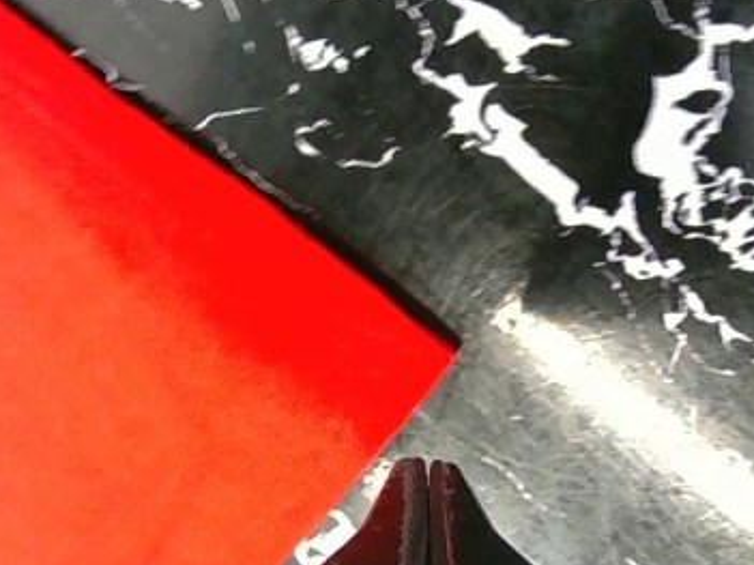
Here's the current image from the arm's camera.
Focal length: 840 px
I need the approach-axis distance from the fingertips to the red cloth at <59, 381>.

0.068 m.

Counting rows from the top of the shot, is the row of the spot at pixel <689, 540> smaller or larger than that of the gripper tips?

Larger.

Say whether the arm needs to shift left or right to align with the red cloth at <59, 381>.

Left.

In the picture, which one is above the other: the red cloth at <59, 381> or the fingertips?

The red cloth at <59, 381>.

